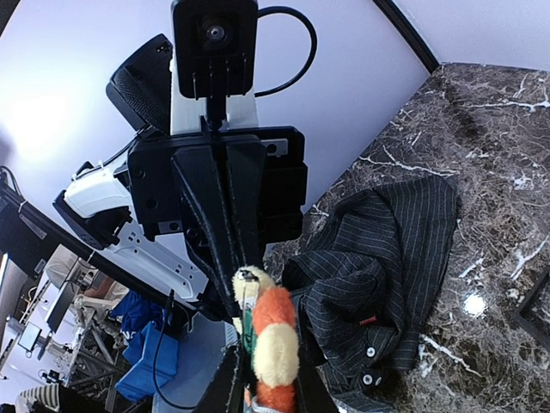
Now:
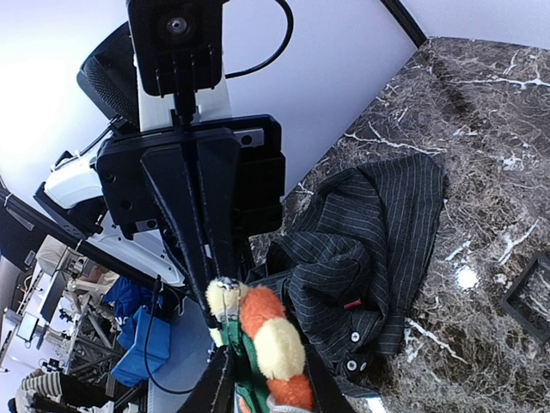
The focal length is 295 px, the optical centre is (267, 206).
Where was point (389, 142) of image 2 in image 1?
[403, 165]
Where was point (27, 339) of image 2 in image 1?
[28, 349]
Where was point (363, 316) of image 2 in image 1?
[379, 331]
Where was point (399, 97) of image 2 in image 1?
[412, 122]
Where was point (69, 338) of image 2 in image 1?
[71, 351]
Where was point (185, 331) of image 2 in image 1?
[193, 348]
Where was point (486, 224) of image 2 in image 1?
[498, 241]
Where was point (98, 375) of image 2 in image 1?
[98, 390]
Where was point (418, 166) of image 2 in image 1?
[433, 187]
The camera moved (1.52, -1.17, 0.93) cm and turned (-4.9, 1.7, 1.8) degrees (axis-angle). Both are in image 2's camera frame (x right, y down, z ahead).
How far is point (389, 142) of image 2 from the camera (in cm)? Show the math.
In image 1: (403, 165)
Lens distortion: too large to triangulate
Depth by eye ≈ 51.7 cm
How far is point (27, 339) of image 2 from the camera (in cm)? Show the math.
In image 1: (28, 349)
Lens distortion: too large to triangulate
Depth by eye ≈ 223.4 cm
